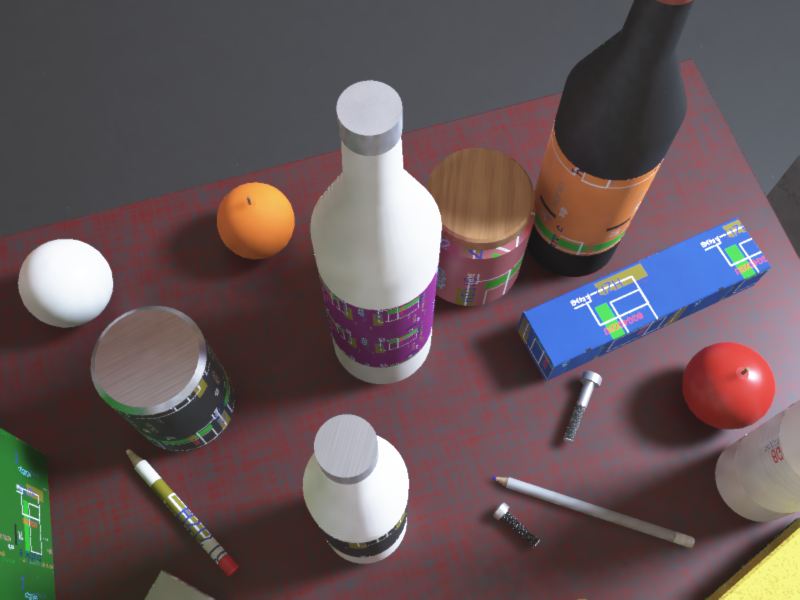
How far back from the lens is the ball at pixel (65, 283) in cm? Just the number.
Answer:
61.8
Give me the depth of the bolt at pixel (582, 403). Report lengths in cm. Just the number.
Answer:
63.6
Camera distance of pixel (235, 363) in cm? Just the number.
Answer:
66.0
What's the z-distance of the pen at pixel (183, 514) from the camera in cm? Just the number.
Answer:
60.6
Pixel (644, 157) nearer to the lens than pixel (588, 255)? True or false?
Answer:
true
